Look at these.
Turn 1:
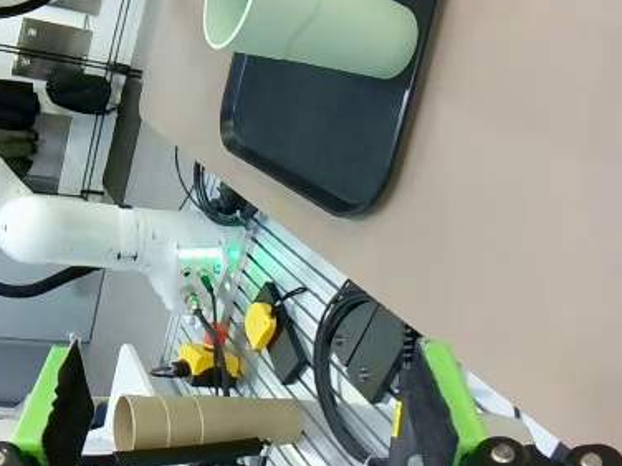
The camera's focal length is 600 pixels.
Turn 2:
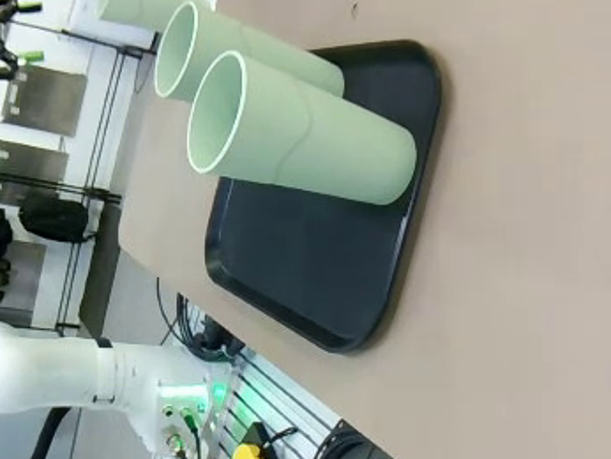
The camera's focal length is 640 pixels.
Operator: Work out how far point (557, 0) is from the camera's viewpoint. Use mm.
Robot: 402 mm
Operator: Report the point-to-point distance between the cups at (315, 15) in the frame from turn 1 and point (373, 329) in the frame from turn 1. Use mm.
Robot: 398 mm
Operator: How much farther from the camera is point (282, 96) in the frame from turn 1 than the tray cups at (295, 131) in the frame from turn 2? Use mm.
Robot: 223 mm
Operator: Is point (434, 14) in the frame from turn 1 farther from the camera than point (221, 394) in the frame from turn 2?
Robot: no
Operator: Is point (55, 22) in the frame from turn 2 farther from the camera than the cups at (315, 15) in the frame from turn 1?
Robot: yes
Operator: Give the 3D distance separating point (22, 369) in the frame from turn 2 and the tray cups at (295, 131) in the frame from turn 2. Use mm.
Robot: 611 mm
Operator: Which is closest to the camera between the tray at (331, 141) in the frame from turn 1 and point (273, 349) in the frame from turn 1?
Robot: the tray at (331, 141) in the frame from turn 1
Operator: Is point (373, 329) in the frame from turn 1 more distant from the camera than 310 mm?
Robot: yes
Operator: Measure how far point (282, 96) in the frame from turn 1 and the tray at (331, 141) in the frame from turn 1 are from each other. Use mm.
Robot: 117 mm
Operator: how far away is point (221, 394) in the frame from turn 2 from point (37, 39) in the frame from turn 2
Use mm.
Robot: 3715 mm
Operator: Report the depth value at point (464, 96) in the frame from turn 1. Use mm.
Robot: 431 mm
